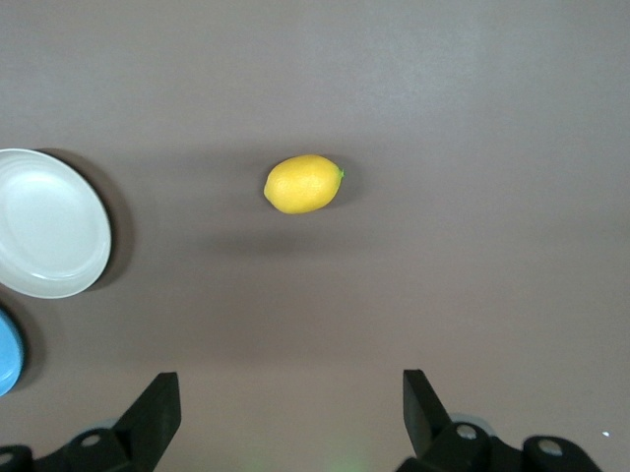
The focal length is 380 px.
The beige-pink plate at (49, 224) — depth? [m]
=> 0.496 m
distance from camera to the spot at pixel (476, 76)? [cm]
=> 41.7 cm
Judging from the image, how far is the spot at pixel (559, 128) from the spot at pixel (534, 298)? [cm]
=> 21.5 cm
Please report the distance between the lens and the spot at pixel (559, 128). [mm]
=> 428 mm
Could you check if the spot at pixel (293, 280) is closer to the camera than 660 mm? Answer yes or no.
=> yes
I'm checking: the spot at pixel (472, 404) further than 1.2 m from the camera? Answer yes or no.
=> no
